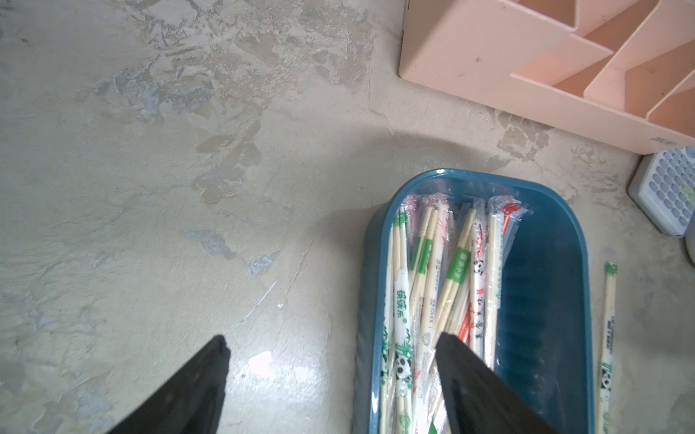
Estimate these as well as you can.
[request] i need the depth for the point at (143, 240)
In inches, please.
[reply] 7.0 in
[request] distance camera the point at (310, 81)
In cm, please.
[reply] 21.5 cm
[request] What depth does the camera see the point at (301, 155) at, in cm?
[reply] 20.7 cm
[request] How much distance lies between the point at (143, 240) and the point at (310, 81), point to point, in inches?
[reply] 7.0 in
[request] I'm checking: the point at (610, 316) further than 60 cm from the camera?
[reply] No
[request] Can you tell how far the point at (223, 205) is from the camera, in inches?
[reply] 7.5 in
